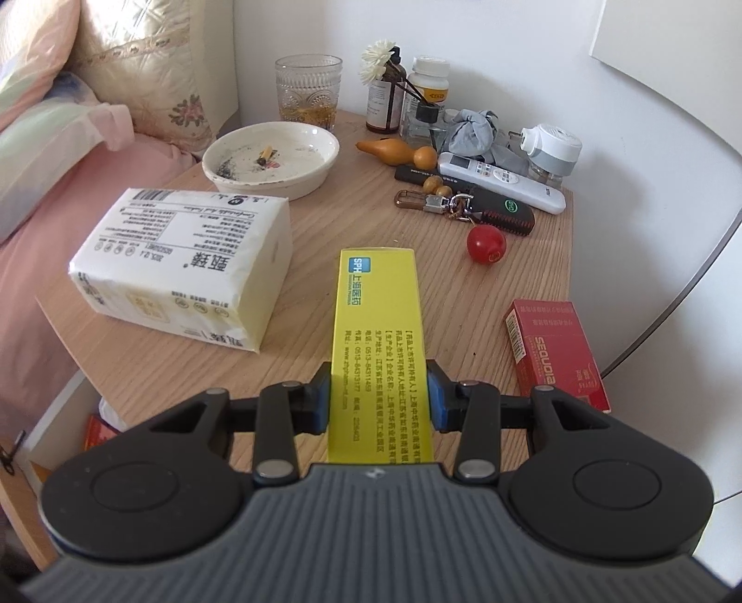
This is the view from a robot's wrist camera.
### Two boxes are each made to snugly fit one item, the white tissue pack at (181, 262) or the red ball at (485, 241). Which box is made for the white tissue pack at (181, 262), the smaller box or the bigger box?
The bigger box.

### If you widened the canvas to add room next to the white tissue pack at (181, 262) on the side away from the red ball at (485, 241), which edge would you extend, right or left?
Left.

### If I want to set a napkin beside the white tissue pack at (181, 262) on the side away from the red ball at (485, 241), which side of the white tissue pack at (181, 262) is that in the image, right or left?
Left.

### When rendering a z-buffer whose values increase with distance from the camera, which has the larger value, the red ball at (485, 241) or the white tissue pack at (181, 262)?
The red ball.

### Suppose we store range-from-camera for the white tissue pack at (181, 262) and the red ball at (485, 241). Which gets the minimum of the two ranges, the red ball at (485, 241) or the white tissue pack at (181, 262)?
The white tissue pack.

